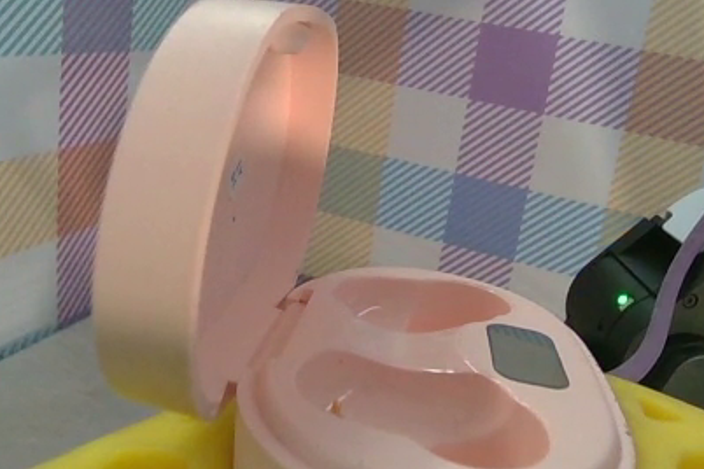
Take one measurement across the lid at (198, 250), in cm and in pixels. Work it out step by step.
Real size ≈ 3.8 cm
Edges: (164, 406), (254, 1)
Size in pixels = √((254 − 164)² + (406 − 1)²) = 415 px
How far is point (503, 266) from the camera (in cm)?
81.3
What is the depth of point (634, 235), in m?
0.330
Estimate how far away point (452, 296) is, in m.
0.093
